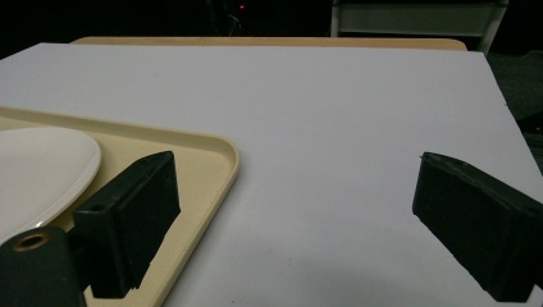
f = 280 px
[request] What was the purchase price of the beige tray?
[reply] The photo cannot show its price.
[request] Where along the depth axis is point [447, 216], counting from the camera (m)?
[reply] Depth: 0.080 m.
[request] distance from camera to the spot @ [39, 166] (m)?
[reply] Maybe 0.258 m.
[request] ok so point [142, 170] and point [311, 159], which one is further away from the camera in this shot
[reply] It's point [311, 159].
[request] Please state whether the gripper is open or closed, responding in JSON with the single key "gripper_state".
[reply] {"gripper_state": "open"}
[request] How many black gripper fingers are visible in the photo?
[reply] Two gripper fingers.
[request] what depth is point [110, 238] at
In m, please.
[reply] Around 0.060 m.
